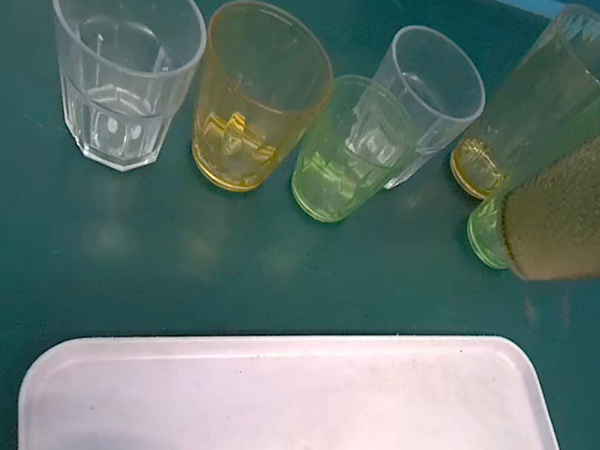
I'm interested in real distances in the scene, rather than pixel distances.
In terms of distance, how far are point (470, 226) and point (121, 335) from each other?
0.313 m

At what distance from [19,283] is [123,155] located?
102mm

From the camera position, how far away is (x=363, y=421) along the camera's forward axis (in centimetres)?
34.3

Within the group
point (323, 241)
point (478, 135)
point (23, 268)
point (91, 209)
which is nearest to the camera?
point (23, 268)

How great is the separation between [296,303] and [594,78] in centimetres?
26.0

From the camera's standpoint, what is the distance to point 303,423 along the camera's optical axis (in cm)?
32.5

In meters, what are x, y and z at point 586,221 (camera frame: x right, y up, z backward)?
(0.146, -0.001, -0.275)

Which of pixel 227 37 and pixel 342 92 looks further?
pixel 342 92

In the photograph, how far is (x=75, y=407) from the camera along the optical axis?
273mm

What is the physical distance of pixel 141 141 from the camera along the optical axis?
0.345 m

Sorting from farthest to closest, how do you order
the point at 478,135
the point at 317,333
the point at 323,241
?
the point at 478,135 → the point at 323,241 → the point at 317,333

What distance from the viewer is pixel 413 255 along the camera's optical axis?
1.444 feet

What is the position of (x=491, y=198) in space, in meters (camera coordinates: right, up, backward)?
(0.166, 0.017, -0.473)

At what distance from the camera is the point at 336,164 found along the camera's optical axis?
14.68 inches

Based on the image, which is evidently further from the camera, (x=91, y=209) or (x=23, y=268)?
(x=91, y=209)

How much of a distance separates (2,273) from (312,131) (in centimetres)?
21.0

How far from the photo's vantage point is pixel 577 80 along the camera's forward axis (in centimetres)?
41.0

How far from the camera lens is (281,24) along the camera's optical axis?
1.211ft

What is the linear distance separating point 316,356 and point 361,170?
12.3cm

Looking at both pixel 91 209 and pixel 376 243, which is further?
pixel 376 243

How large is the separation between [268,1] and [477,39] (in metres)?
0.259

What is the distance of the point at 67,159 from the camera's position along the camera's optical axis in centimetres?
35.3

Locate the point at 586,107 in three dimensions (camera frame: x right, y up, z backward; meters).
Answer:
(0.210, 0.076, -0.412)
